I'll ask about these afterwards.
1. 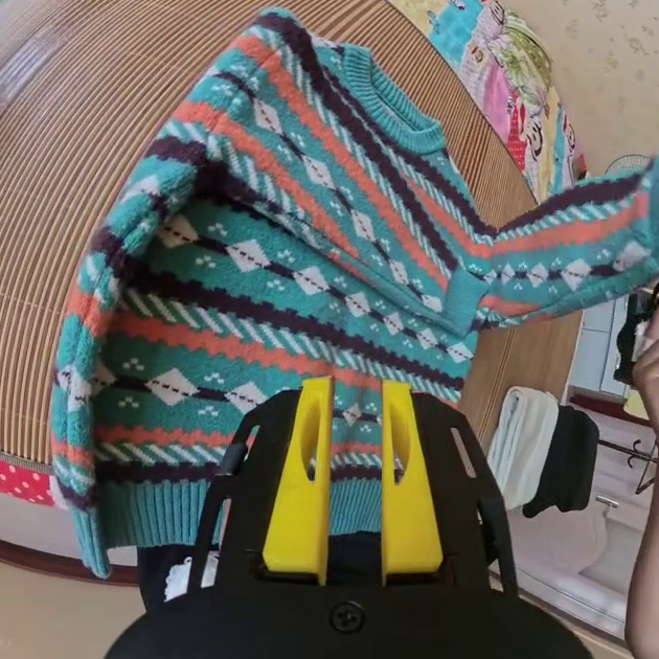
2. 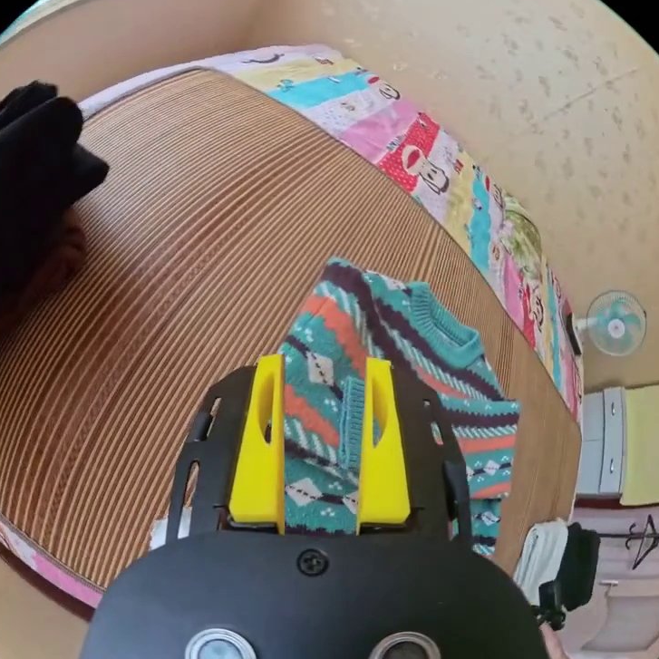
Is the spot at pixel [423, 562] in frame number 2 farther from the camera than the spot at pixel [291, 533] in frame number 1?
no
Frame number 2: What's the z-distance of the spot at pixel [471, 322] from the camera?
approx. 50 cm
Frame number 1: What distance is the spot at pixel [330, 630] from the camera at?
approx. 3 cm
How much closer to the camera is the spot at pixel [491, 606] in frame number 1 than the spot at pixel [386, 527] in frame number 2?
2 cm
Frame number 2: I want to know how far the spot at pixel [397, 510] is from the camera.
approx. 6 cm
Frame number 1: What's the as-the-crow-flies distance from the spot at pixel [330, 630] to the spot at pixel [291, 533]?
approx. 3 cm
